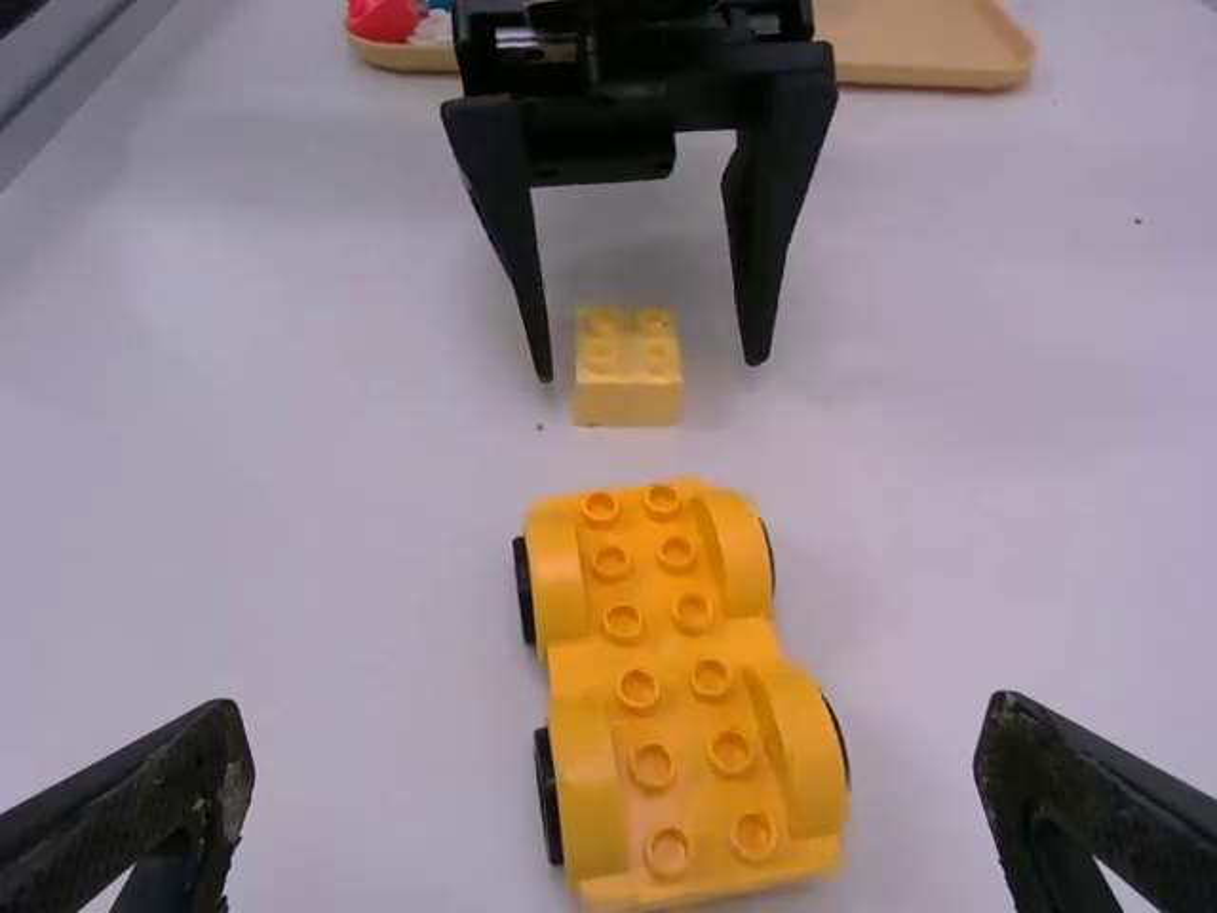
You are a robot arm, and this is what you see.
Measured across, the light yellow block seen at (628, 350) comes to 3 centimetres.
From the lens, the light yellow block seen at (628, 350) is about 23 centimetres away.
